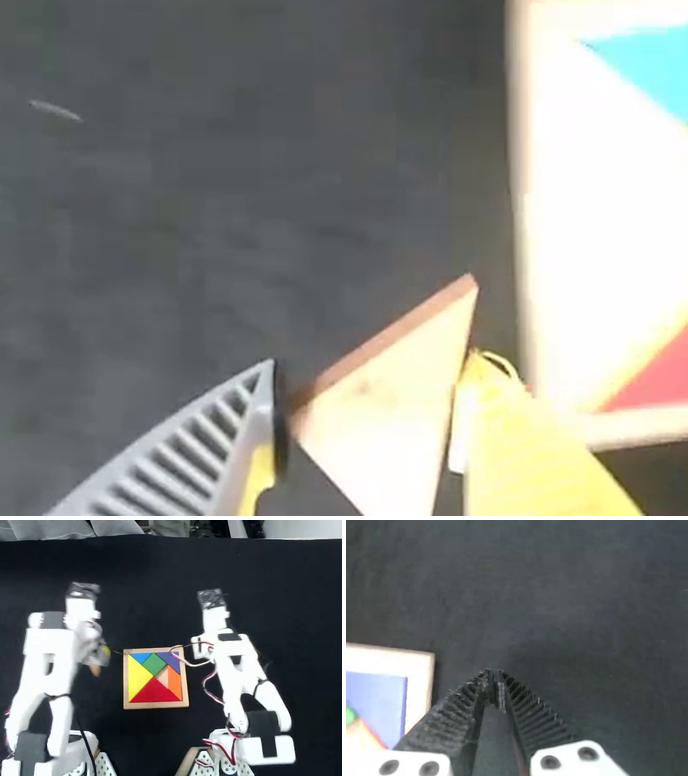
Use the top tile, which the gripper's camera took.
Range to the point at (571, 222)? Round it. 0.19 m.
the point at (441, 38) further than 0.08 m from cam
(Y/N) Y.
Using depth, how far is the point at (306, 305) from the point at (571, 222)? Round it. 0.07 m.
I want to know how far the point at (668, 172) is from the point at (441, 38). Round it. 0.06 m.
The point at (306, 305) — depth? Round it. 0.21 m.
